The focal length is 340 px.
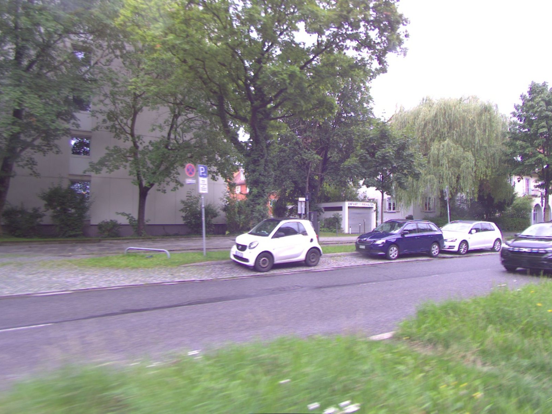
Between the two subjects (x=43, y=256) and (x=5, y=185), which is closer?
(x=43, y=256)

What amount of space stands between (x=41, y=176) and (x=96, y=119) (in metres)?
4.50

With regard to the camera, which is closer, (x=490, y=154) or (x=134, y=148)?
(x=134, y=148)

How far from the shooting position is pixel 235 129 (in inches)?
539

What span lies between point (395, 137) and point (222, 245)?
31.6 ft

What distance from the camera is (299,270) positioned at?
1085cm

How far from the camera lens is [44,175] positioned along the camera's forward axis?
2016cm

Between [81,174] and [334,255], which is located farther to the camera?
[81,174]

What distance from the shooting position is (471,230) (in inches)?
604

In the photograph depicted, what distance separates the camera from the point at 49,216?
66.6 feet

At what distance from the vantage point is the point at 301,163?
97.0 ft

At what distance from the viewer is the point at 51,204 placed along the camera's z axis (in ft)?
58.4

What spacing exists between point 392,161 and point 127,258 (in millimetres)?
11680

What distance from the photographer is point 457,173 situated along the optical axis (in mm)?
30744

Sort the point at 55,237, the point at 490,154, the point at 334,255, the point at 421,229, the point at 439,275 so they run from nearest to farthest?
the point at 439,275 → the point at 334,255 → the point at 421,229 → the point at 55,237 → the point at 490,154

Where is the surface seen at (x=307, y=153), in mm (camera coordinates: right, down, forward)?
(2529, -4032, 26650)

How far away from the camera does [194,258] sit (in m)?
11.2

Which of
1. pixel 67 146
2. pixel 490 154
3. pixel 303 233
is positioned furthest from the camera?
pixel 490 154

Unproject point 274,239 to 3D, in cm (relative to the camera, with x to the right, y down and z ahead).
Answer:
(-4, 97, 1045)

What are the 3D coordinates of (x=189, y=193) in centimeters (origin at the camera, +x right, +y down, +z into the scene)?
(-540, -84, 2165)

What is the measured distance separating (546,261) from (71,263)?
13.8 metres

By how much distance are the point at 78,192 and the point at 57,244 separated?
431 centimetres

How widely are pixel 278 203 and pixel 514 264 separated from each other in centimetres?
2148
